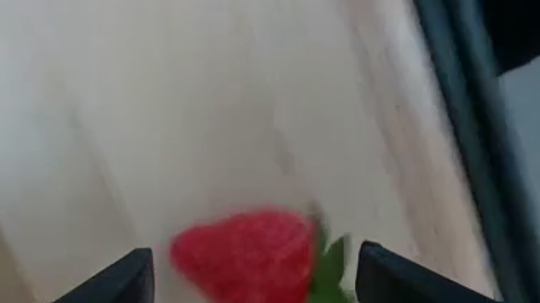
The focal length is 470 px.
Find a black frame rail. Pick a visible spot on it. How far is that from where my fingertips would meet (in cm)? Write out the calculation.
Where the fingertips would meet: at (253, 266), depth ≈ 11.0 cm
Black frame rail: at (465, 110), depth ≈ 14.7 cm
Forward = object depth − fingertip depth = 14.7 − 11.0 = 3.7 cm
Right of the fingertips ≈ 7.1 cm
Down from the fingertips ≈ -4.3 cm
Distance = √(forward² + right² + down²) = √(3.7² + 7.1² + (-4.3)²) = 9.1 cm
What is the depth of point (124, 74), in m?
0.12
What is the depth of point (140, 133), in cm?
12.5
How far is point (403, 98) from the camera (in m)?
0.14
